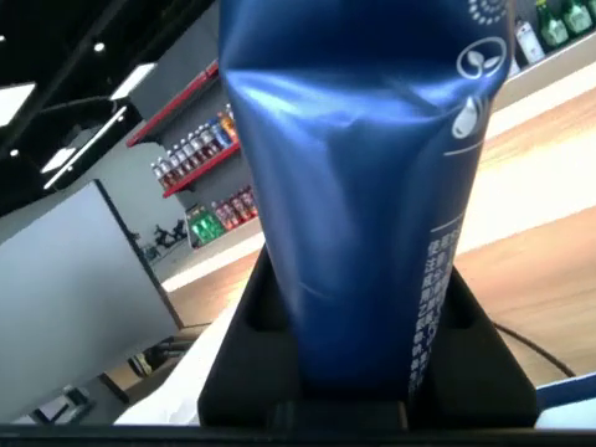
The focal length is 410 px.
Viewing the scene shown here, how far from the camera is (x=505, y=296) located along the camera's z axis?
0.42 m

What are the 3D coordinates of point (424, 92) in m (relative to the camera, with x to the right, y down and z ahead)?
(0.014, -0.015, 0.045)

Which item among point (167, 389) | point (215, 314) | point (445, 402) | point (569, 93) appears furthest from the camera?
point (215, 314)

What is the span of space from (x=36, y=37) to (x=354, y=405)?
3993 millimetres

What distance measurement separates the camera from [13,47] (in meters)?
3.14

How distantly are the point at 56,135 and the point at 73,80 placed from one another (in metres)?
0.79

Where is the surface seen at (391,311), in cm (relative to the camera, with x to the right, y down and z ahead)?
(1.4, 1.3, 6.0)

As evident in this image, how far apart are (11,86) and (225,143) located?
2.52m

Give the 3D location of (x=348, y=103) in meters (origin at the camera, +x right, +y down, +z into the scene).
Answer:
(0.006, -0.013, 0.046)

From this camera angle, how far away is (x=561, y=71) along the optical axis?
14.25 inches

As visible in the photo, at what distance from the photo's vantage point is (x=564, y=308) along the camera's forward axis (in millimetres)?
362

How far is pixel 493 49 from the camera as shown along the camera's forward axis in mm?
46

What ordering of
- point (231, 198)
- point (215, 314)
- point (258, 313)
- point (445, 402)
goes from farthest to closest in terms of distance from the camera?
1. point (231, 198)
2. point (215, 314)
3. point (258, 313)
4. point (445, 402)

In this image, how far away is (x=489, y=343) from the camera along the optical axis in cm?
7.6

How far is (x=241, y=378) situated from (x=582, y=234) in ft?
1.59

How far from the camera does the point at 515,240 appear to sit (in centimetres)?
49.8

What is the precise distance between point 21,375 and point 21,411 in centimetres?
7.5

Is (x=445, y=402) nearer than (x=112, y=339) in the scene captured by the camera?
Yes

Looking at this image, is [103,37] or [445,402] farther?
[103,37]

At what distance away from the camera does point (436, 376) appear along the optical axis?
0.230ft

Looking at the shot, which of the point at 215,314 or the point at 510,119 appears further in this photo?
the point at 215,314

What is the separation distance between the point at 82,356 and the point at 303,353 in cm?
76.4

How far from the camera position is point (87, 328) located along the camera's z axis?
698mm
